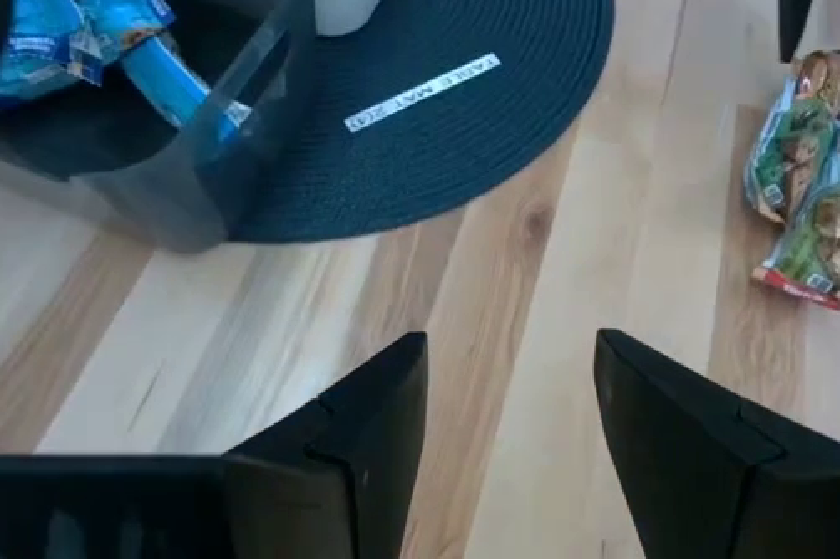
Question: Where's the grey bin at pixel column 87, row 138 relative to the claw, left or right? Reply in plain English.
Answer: The grey bin? left.

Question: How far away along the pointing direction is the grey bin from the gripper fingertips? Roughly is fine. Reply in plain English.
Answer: Estimated 7 inches.

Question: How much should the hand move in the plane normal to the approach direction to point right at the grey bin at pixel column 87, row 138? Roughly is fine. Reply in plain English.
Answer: Shift 8 inches to the left and 1 inch up.

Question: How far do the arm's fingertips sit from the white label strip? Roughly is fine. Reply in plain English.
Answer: Close to 9 inches.

